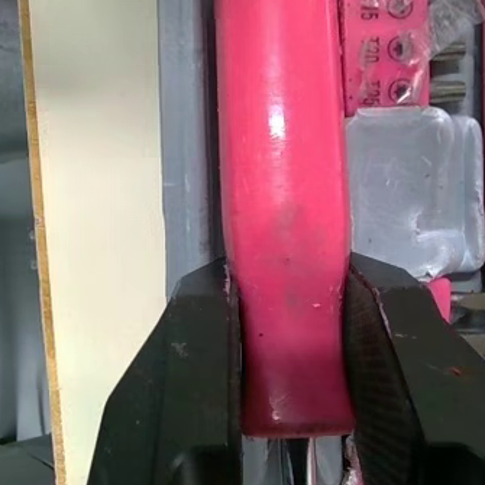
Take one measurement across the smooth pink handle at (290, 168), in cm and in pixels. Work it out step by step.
Actual size ≈ 2.0 cm
Opposite edges: (221, 171), (345, 167)
Size in pixels = √((345 − 221)² + (171 − 167)²) = 124 px
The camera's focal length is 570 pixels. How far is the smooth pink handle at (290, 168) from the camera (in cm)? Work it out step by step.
Depth = focal length × actual size / size in pixels = 570 × 2.0 / 124 = 9.2 cm
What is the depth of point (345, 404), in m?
0.08
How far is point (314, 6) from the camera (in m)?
0.09
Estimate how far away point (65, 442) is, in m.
0.13
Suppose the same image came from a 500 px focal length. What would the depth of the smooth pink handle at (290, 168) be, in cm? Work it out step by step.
Depth = focal length × actual size / size in pixels = 500 × 2.0 / 124 = 8.1 cm
